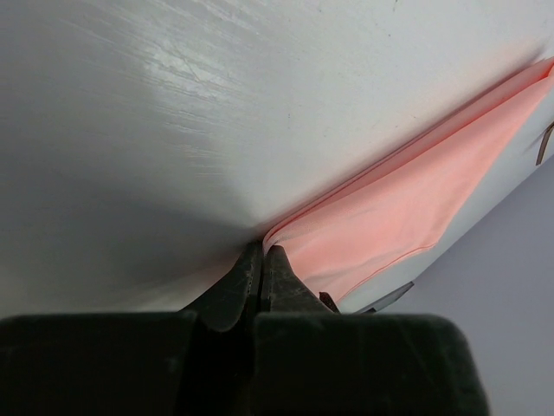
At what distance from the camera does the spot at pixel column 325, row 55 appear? 89 mm.
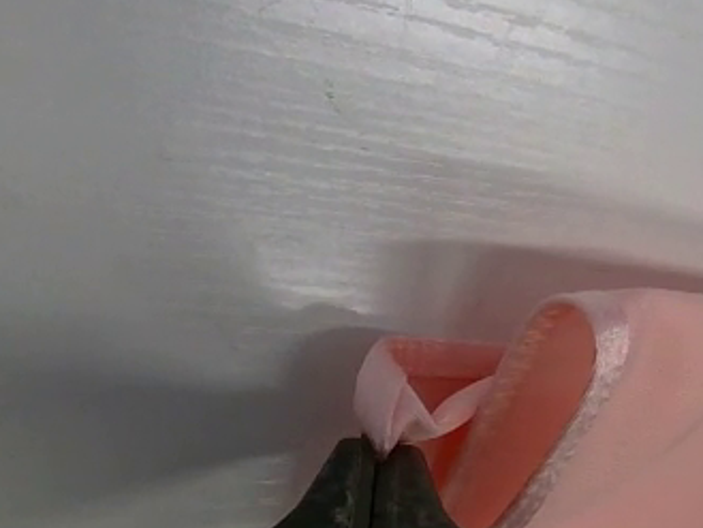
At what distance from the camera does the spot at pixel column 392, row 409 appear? 140 mm.
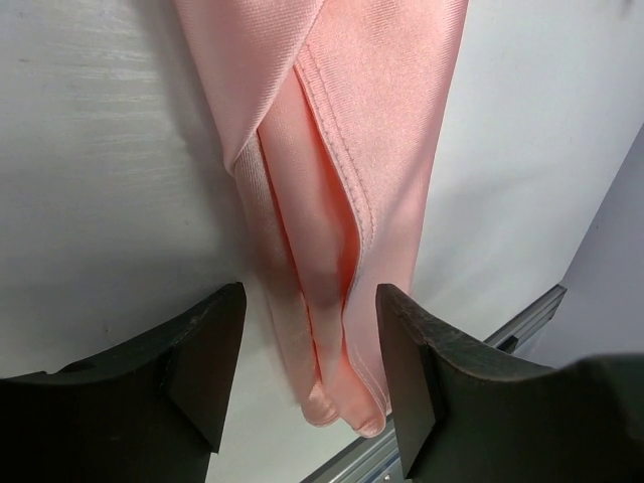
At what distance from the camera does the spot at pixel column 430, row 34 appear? 129 mm.
